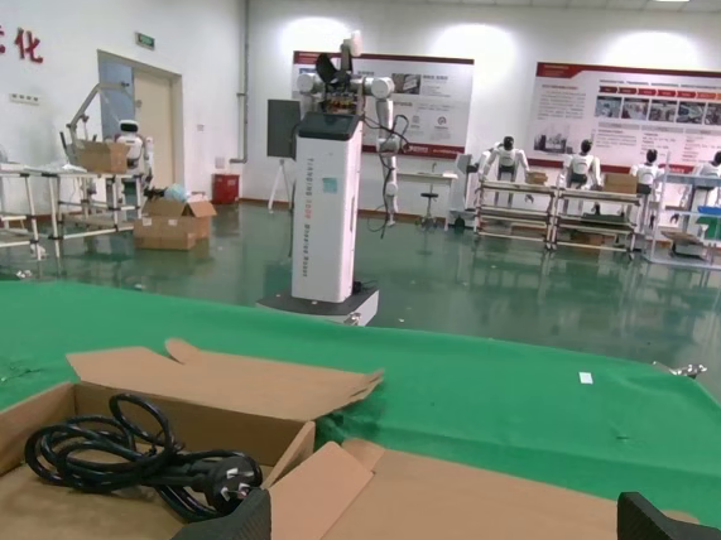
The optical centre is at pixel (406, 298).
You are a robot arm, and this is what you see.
Input: Write the position of the lid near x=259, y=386 relative to the camera as x, y, z, in centimeters, using the axes x right, y up, z backward.
Output: (-17.1, -10.3, -57.3)
